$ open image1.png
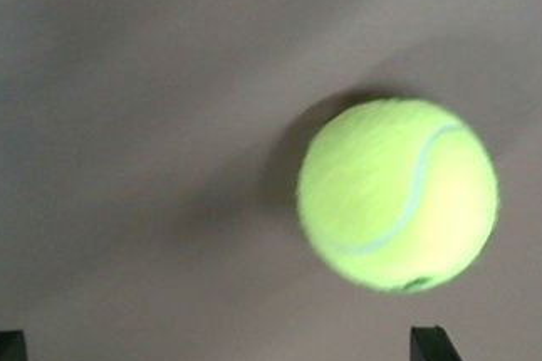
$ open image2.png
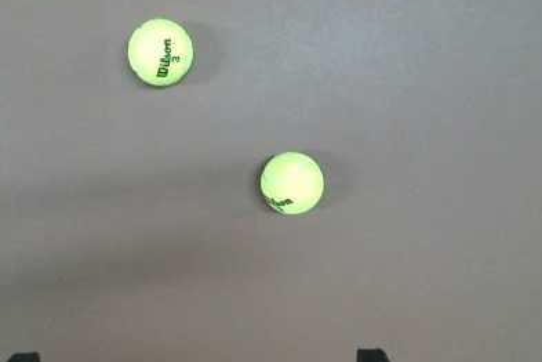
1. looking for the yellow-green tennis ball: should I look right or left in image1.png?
right
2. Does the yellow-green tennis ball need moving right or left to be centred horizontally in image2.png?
right
